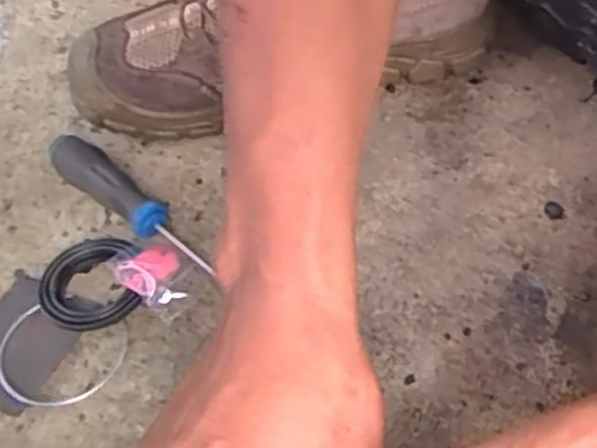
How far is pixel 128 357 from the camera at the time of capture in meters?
0.430

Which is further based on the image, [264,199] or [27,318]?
[27,318]

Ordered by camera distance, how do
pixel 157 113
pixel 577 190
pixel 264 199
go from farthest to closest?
pixel 157 113
pixel 577 190
pixel 264 199

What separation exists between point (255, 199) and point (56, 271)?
206 millimetres

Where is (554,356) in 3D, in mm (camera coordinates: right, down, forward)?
(134, 69, 389)

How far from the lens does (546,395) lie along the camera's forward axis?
38.1 cm

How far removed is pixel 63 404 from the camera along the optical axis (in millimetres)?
419

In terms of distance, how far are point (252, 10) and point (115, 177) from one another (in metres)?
0.212

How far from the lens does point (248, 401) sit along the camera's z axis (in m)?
0.267

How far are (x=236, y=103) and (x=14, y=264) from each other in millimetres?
239

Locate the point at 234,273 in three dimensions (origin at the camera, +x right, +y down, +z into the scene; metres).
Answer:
(-0.024, 0.019, 0.301)

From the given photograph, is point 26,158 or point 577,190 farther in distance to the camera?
point 26,158

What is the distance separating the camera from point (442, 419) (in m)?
0.382

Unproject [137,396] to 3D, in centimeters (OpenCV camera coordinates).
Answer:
(-8.3, 8.9, 41.8)

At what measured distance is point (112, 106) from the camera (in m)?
0.492

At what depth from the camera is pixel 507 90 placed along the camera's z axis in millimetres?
494

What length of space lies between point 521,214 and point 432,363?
107mm

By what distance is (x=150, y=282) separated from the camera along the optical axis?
0.444 meters

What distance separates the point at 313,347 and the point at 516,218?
208 mm

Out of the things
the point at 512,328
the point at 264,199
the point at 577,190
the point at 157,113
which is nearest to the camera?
the point at 264,199

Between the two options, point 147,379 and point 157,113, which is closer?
point 147,379

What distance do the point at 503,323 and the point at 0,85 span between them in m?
0.397

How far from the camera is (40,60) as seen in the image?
0.582 metres
